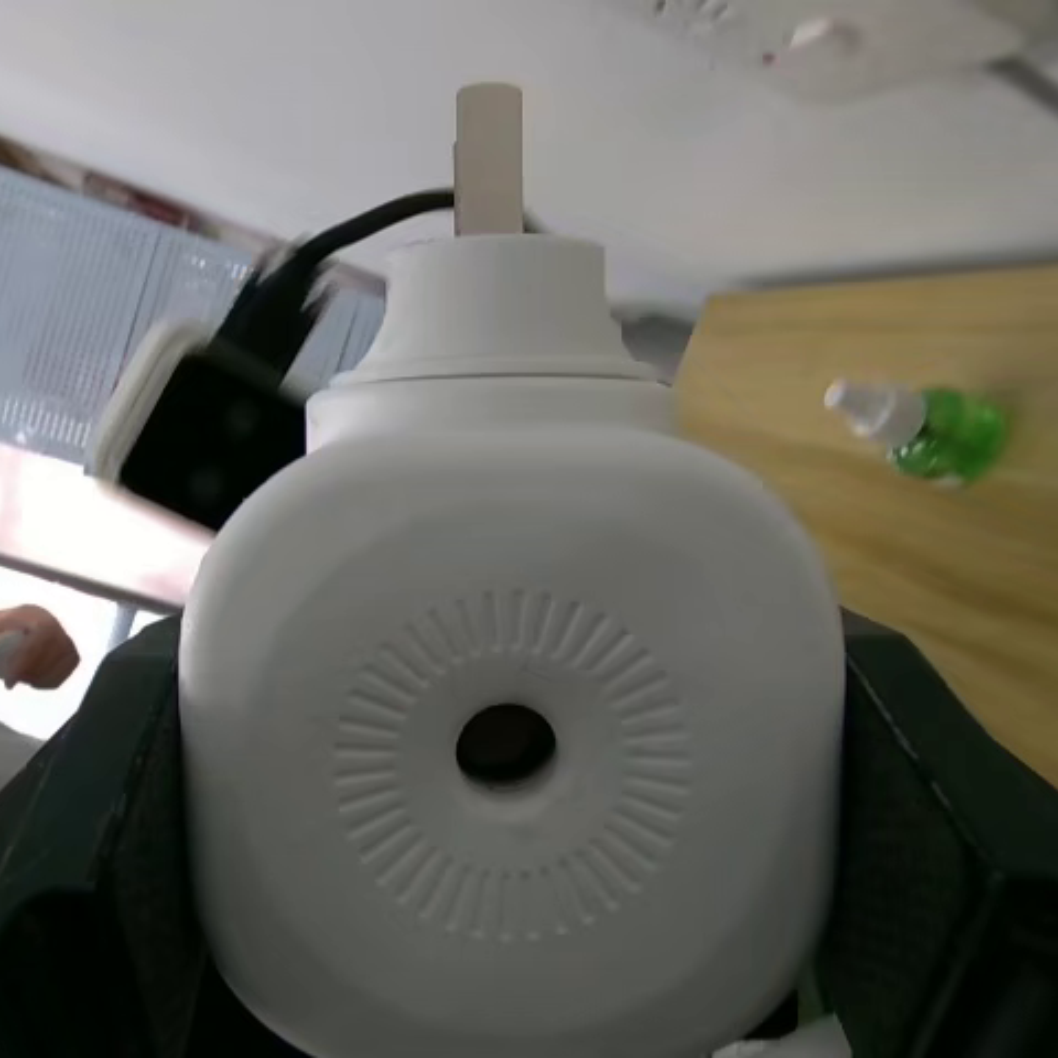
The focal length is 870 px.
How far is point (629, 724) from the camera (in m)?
0.07
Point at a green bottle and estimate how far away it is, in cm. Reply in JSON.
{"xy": [942, 435], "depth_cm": 37.6}
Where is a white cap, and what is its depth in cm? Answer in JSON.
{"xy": [882, 413], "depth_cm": 37.3}
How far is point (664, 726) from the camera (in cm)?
7.1
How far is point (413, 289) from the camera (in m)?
0.08
